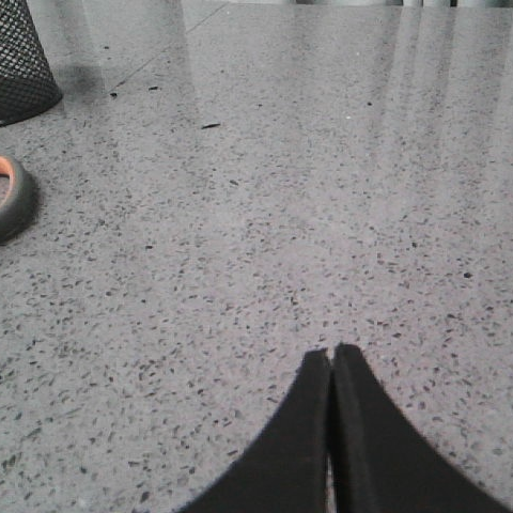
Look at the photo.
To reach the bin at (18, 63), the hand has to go left.
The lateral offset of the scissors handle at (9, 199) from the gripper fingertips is 14.6 centimetres left.
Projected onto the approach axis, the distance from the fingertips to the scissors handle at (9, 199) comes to 13.3 centimetres.
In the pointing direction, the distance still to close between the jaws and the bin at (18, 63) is 24.3 centimetres.
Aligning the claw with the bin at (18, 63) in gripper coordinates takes 19.0 centimetres left and 6.2 centimetres up.
